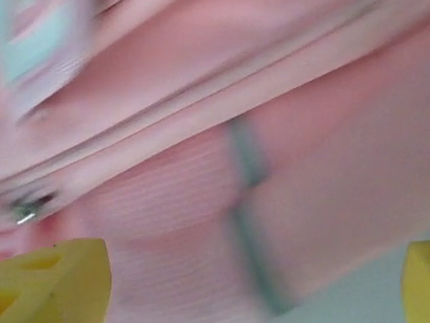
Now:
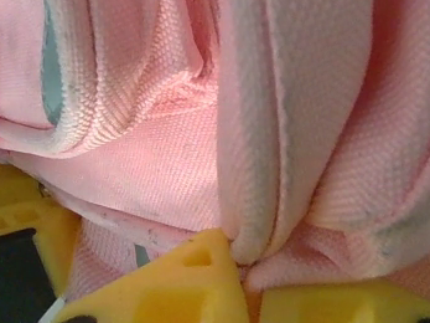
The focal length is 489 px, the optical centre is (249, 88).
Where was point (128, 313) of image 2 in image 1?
moved
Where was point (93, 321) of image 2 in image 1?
on the gripper
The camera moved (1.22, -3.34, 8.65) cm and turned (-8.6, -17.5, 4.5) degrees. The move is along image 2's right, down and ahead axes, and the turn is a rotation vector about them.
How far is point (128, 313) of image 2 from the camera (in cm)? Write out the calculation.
Same point in image 1: it moved, so can't triangulate
Estimated depth ≈ 6.5 cm
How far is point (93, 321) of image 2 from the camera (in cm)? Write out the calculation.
Same point in image 1: it moves with the camera, so can't triangulate
Estimated depth ≈ 6.3 cm
